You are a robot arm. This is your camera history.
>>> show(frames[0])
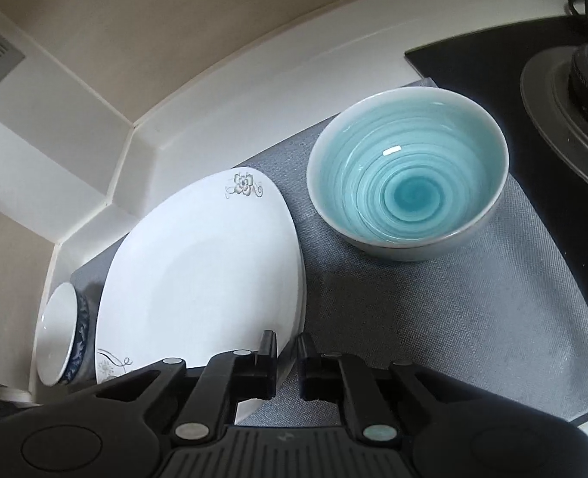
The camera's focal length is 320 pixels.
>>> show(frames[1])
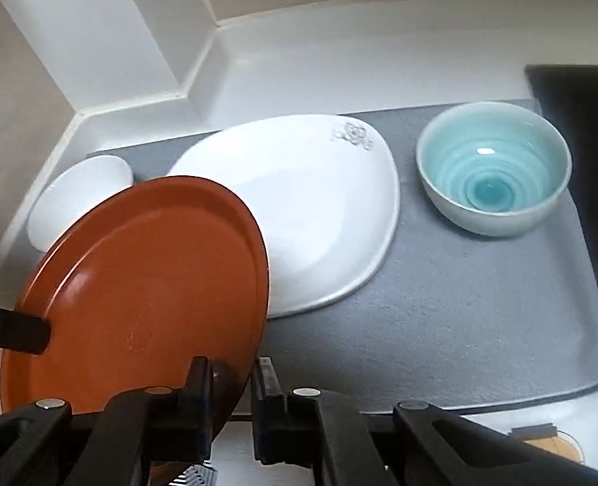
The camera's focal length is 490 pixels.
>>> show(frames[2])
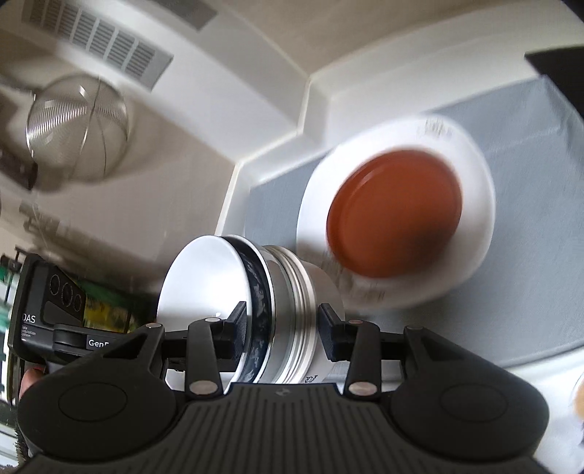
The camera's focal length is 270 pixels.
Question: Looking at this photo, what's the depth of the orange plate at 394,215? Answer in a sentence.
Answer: It's about 256 millimetres away.

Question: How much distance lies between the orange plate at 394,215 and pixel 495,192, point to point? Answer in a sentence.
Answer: It comes to 108 millimetres.

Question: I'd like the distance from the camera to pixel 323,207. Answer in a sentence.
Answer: It's about 313 millimetres away.

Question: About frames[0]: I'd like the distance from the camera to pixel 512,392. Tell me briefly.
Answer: Roughly 125 millimetres.

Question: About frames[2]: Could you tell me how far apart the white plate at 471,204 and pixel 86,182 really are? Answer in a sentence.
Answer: I'd say 424 millimetres.

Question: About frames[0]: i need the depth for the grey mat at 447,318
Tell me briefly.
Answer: Depth: 162 millimetres.

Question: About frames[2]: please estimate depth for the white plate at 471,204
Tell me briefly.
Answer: 188 millimetres or so.

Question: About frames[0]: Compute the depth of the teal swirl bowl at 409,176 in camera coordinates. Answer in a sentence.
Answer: That's 212 millimetres.

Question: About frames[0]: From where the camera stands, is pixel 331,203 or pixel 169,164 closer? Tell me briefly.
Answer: Pixel 331,203, it seems.

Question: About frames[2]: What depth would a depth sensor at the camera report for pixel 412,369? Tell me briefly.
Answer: About 66 millimetres.

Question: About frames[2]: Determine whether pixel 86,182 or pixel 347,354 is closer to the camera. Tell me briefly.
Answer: Going with pixel 347,354.

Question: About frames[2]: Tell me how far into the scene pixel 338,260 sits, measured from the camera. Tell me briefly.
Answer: Approximately 274 millimetres.

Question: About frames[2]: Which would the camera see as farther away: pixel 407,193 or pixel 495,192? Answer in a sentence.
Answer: Pixel 407,193 sits farther back.

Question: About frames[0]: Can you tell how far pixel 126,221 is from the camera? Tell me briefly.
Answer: About 361 millimetres.

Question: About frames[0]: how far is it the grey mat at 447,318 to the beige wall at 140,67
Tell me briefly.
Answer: Just about 434 millimetres.

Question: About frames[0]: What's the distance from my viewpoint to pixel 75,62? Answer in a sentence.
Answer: That's 304 millimetres.

